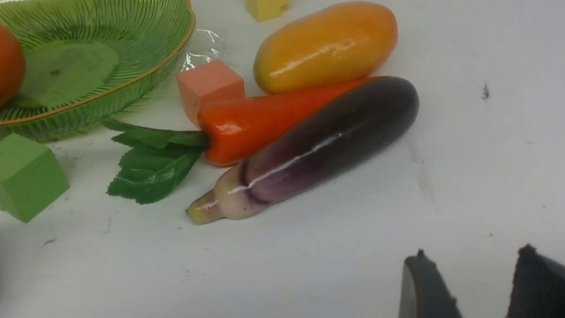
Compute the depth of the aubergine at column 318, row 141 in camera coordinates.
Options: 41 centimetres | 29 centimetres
29 centimetres

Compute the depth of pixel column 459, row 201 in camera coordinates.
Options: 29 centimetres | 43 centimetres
29 centimetres

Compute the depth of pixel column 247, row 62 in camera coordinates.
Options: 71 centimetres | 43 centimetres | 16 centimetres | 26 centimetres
43 centimetres

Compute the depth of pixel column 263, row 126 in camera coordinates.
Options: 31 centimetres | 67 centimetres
31 centimetres

